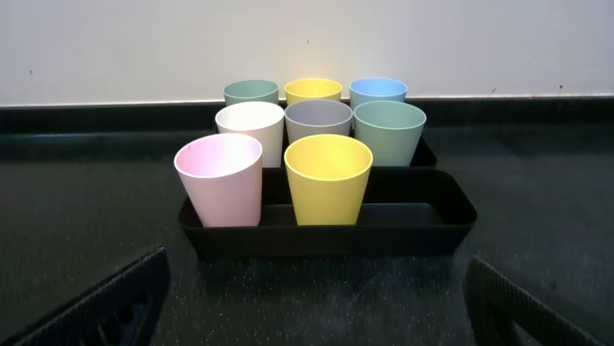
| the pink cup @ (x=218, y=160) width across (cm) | 6.6 |
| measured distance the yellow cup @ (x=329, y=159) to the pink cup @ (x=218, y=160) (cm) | 10.4 |
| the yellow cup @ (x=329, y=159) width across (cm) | 6.3 |
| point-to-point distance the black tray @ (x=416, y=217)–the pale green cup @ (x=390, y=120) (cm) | 11.3 |
